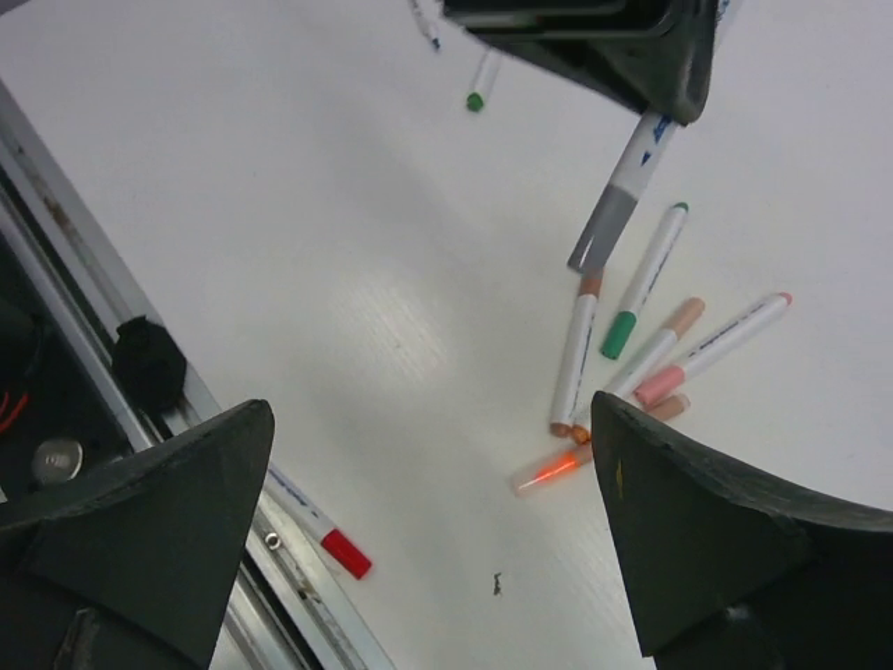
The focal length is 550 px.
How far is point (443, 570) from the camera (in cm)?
31.2
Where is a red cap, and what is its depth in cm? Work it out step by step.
Location: (336, 543)
Edge pixels: (327, 534), (366, 573)
Apparent span = √((366 - 327)² + (573 - 534)²) = 55 px
Physical span ≈ 3.1 cm
Distance from the camera = focal length · physical span / apparent span = 550 · 3.1 / 55 = 31.0 cm
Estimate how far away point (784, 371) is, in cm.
34.5
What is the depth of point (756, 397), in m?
0.341
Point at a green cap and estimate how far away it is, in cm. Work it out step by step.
Location: (624, 321)
Edge pixels: (607, 357), (629, 312)
Apparent span = √((629 - 607)² + (357 - 312)²) = 50 px
Physical span ≈ 3.3 cm
Distance from the camera = focal length · physical span / apparent span = 550 · 3.3 / 50 = 36.3 cm
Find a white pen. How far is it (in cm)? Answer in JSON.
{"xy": [649, 140], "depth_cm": 18.8}
